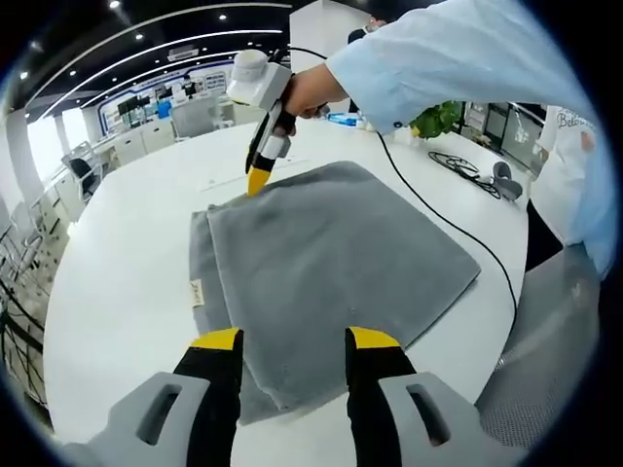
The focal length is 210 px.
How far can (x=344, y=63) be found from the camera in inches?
5.88

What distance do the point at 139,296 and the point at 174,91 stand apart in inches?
243.77

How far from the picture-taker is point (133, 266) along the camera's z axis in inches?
9.66

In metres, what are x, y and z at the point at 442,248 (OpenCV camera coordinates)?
(0.214, 0.017, 0.273)

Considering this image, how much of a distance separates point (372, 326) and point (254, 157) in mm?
260

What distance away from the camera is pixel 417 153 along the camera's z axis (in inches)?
24.50

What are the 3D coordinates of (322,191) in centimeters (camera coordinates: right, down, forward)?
(3.2, -8.7, 38.3)

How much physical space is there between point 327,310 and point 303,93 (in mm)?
251

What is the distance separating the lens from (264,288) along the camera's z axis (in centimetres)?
23.1

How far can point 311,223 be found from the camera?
0.318 meters

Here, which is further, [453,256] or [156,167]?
[156,167]

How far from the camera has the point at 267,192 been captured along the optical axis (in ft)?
1.209

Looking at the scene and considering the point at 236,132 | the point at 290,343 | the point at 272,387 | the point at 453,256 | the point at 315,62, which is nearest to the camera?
the point at 272,387

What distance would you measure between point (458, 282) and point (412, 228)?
122 millimetres

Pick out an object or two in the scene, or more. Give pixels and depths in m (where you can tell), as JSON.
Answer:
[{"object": "black cable", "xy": [435, 212]}, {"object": "small pale label", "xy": [198, 292], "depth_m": 0.222}, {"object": "grey towel", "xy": [331, 253], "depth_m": 0.271}, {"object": "green plant", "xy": [440, 119], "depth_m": 0.509}, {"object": "round white worktop", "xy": [117, 263]}]

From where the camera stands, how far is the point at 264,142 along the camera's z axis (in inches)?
9.62

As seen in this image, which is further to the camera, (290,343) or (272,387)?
(290,343)

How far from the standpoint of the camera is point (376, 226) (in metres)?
0.315
